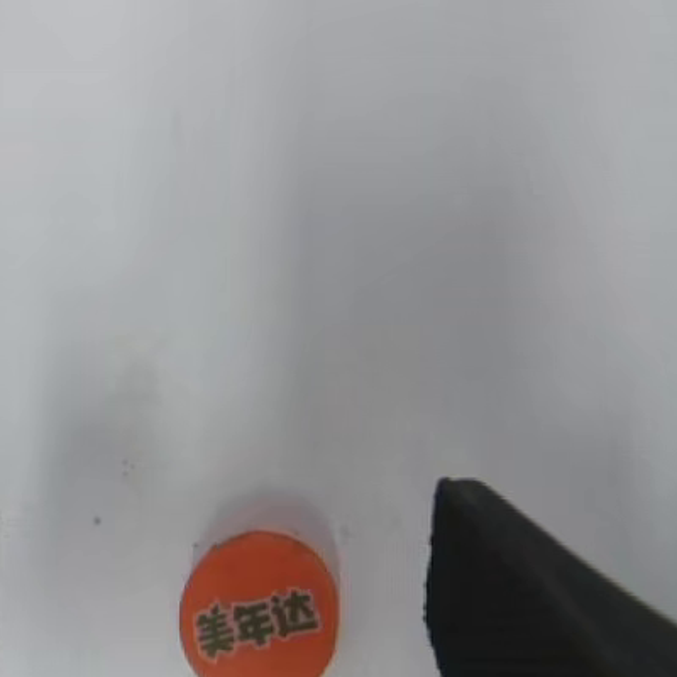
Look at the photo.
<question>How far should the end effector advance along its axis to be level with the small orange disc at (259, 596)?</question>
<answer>0.018 m forward.</answer>
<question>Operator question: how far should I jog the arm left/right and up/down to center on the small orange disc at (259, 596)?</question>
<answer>Shift 0.009 m right and 0.023 m down.</answer>
